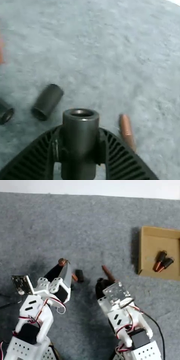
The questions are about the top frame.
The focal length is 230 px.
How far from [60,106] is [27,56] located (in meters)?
0.073

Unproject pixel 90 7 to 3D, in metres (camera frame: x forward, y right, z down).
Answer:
(0.343, 0.001, -0.124)

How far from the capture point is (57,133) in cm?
11.8

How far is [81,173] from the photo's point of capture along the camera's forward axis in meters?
0.117

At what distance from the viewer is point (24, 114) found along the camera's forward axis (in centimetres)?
20.8

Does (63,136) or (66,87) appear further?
(66,87)

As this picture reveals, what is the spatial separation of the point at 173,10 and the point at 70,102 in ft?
0.926

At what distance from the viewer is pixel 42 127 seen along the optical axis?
20.4 centimetres

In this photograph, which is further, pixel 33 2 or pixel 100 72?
pixel 33 2

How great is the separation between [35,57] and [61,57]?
0.096 feet

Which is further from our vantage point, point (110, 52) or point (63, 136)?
point (110, 52)

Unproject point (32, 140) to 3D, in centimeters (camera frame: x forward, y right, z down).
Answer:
(19.5, -5.0, 4.3)

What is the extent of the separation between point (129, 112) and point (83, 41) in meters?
0.112

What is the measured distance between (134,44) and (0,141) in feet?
0.692

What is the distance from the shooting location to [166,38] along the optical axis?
1.104 feet

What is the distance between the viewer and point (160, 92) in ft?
0.865

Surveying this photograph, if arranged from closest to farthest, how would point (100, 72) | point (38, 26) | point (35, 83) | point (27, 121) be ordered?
1. point (27, 121)
2. point (35, 83)
3. point (100, 72)
4. point (38, 26)

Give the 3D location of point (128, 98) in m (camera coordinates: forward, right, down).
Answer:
(0.248, 0.042, 0.009)

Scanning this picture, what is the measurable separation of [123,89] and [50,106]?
0.089 meters

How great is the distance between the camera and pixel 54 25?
0.297m

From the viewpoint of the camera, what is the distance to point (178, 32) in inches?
14.07

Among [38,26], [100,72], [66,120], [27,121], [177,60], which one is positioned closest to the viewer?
[66,120]

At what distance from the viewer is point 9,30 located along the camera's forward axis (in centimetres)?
27.1
